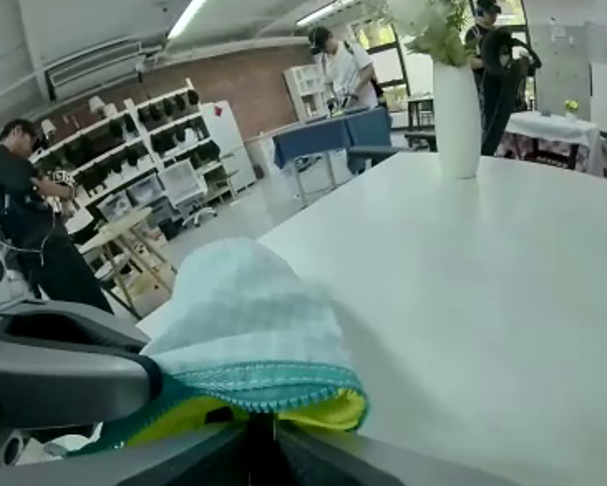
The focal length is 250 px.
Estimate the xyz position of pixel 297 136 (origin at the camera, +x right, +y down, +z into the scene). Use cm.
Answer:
(-3.5, -92.6, 220.0)

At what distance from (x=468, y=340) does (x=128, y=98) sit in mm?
4506

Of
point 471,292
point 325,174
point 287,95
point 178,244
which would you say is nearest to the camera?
point 471,292

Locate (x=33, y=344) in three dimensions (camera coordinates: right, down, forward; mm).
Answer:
(-107, 35, 60)

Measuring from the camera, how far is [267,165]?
188.93 inches

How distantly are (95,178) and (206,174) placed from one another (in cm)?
164.5

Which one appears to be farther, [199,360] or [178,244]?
[178,244]

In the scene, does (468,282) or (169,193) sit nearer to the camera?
(468,282)

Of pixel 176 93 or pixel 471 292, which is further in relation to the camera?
pixel 176 93

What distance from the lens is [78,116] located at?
2.57 metres

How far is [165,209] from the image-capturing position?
339.8 centimetres

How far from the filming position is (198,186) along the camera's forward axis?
3.30 m

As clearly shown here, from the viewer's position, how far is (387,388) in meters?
0.14

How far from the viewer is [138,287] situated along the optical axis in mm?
1631

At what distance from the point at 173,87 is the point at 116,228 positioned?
3302mm

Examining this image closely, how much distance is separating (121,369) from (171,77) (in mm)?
4765

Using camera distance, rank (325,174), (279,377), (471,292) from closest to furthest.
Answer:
(279,377)
(471,292)
(325,174)

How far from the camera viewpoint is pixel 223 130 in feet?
12.97

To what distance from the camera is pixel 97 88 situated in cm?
275.3

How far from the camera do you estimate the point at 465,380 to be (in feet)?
0.44

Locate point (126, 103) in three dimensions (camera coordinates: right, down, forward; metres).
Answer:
(-2.303, -2.060, 2.873)

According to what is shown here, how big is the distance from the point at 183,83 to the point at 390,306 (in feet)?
15.45

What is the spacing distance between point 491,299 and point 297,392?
0.19 m
